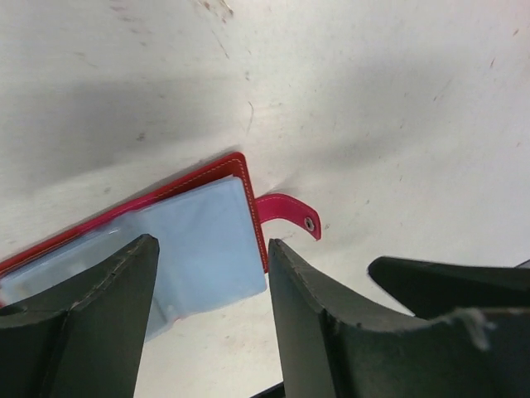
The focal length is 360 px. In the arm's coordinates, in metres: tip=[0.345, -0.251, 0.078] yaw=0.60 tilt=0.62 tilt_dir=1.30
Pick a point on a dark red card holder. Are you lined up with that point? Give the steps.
Dark red card holder: pixel (272, 206)
Going straight down, the gripper lands at: (158, 182)
Offset right in the image ≈ 0.078 m
Offset up in the image ≈ -0.034 m
Image right, in the arm's axes = (cos(yaw), sin(yaw)) = (cos(0.60), sin(0.60)) = (0.825, 0.565)
Image up, in the arm's axes = (-sin(yaw), cos(yaw)) = (-0.565, 0.825)
Move = offset right × image right + offset up × image up = 0.078 × (0.825, 0.565) + (-0.034) × (-0.565, 0.825) = (0.084, 0.016) m
New position = tip + move = (0.345, -0.251) + (0.084, 0.016) = (0.429, -0.235) m
Length of the move = √(0.084² + 0.016²) = 0.086 m
Lined up (within 0.02 m)? 0.086 ≥ 0.02, so no
